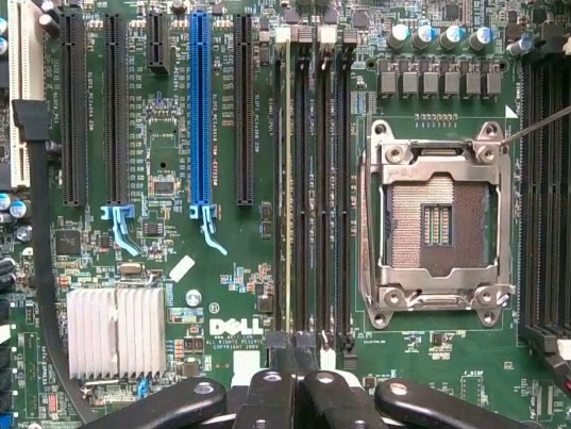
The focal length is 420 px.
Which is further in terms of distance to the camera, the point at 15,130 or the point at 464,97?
the point at 464,97

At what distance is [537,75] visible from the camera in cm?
21.5

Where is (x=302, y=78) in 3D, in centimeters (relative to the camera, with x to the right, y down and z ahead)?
(0.8, -6.7, 20.6)

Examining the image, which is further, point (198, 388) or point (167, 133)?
point (167, 133)

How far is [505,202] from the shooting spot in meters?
0.218

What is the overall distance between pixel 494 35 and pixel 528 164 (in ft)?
0.222

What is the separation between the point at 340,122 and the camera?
0.686 ft

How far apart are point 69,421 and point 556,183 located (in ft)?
0.906

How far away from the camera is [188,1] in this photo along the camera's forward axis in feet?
0.669

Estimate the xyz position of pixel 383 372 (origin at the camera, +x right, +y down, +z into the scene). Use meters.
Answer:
(0.050, 0.081, 0.218)

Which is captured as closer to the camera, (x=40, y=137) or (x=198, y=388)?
(x=198, y=388)

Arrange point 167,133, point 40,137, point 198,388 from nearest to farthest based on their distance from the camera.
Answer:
point 198,388
point 40,137
point 167,133

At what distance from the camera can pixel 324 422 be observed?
0.091m

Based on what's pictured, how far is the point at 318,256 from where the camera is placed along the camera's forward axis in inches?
8.27

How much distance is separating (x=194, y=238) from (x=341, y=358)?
0.092 meters

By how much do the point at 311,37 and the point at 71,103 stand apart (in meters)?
0.116

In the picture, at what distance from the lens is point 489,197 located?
8.55 inches

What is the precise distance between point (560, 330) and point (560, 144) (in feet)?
0.309

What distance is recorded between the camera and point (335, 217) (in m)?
0.211

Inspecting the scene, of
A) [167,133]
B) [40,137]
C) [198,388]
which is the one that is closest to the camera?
[198,388]

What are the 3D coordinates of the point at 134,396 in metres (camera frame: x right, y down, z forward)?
(-0.077, 0.092, 0.208)

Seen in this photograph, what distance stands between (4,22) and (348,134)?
173mm

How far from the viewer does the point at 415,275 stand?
8.33 inches
